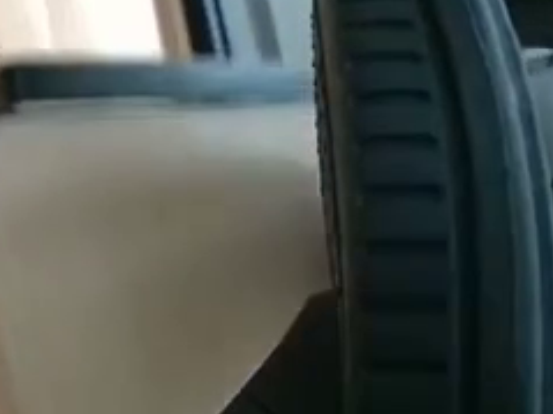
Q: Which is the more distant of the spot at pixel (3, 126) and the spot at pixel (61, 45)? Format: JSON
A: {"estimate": "spot at pixel (61, 45)"}
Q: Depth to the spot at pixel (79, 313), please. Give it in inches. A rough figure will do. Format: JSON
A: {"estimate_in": 8}
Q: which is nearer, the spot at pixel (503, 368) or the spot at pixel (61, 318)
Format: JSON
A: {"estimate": "spot at pixel (503, 368)"}
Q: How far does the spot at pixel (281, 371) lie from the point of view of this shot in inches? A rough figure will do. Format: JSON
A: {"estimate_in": 3}
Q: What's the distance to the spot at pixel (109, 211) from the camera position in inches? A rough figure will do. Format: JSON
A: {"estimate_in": 8}
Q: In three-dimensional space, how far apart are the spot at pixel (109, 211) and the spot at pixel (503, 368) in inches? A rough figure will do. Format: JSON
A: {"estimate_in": 6}
